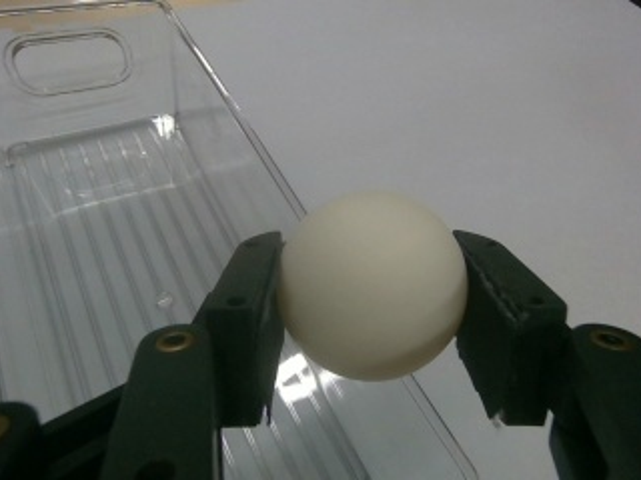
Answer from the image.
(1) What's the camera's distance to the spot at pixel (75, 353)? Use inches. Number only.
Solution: 7.2
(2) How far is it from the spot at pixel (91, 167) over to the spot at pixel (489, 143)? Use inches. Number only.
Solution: 10.4
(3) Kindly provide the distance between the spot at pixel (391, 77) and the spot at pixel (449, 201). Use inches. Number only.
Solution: 4.9
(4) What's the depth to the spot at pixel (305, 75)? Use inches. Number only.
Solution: 12.7
